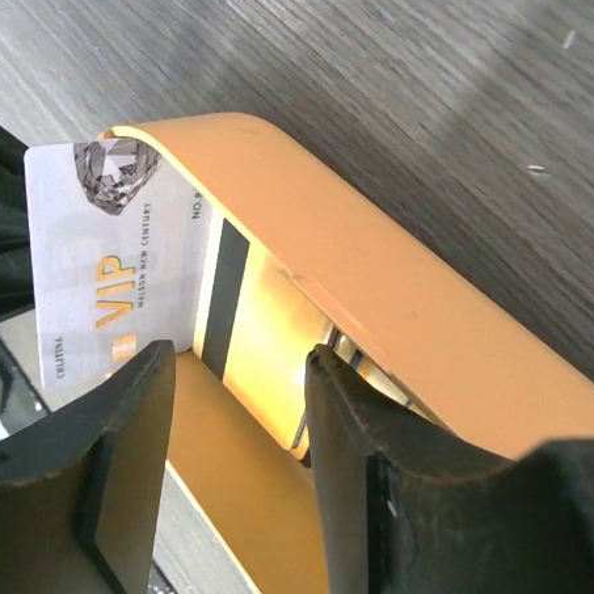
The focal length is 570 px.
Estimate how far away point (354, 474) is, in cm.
8.2
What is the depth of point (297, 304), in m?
0.16
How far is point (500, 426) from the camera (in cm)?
8.8
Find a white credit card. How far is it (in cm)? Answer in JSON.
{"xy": [121, 217], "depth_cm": 15.5}
